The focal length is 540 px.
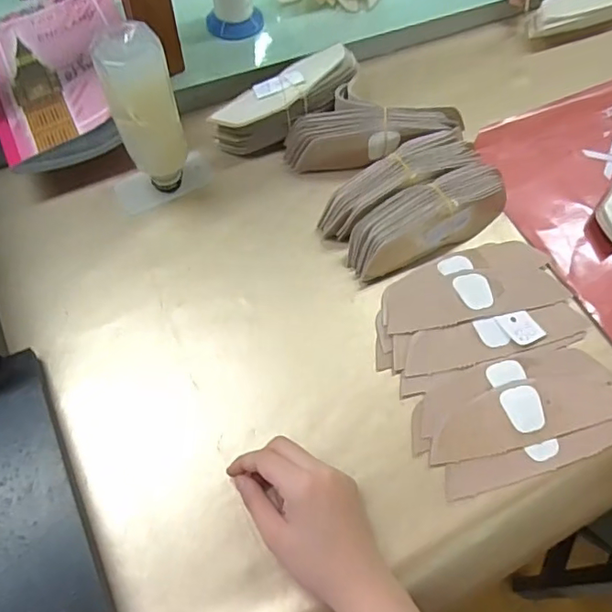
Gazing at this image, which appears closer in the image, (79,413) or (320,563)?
(320,563)

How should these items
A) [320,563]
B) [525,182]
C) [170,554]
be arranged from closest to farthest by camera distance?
1. [320,563]
2. [170,554]
3. [525,182]

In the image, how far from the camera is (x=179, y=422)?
461 millimetres

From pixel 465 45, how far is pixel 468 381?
0.461m

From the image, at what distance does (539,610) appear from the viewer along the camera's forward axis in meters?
0.990

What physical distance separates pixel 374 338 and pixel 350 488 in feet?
0.481

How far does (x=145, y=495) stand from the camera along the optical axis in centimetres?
43.5

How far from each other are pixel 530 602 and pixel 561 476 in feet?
2.309

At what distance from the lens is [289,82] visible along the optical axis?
1.886 feet

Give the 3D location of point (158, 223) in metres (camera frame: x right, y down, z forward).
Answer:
(-0.149, -0.084, 0.549)

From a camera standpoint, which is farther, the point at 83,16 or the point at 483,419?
the point at 83,16

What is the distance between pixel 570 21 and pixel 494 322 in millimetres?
441

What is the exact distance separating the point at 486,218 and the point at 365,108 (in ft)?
0.559

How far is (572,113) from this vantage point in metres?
0.630

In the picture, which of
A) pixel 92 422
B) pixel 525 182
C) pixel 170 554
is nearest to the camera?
pixel 170 554

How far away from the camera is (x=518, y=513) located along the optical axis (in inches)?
17.27

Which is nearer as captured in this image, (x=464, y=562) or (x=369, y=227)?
(x=464, y=562)

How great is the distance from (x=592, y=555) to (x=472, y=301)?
0.662 meters

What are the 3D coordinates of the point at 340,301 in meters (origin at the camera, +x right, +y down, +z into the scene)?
(0.033, -0.004, 0.519)

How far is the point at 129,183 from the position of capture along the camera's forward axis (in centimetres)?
57.3

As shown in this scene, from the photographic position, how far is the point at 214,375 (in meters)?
0.482

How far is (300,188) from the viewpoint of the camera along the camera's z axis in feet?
1.896

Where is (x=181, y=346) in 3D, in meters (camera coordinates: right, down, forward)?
(-0.112, 0.037, 0.492)
